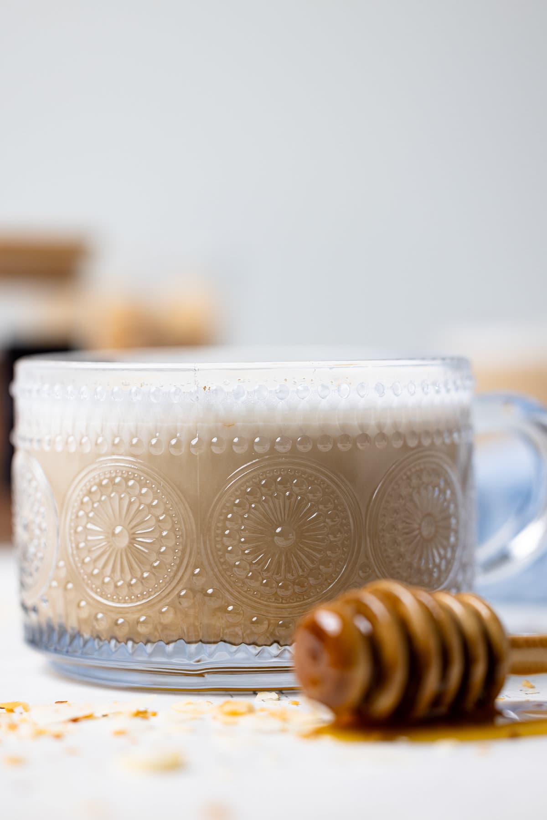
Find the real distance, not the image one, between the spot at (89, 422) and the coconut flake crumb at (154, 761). About 9.4cm apart.
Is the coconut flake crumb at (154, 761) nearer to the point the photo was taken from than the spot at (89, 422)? Yep.
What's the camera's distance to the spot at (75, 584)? 38.5cm.
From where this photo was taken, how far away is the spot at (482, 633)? That's 34.0cm.
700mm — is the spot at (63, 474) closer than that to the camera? Yep.
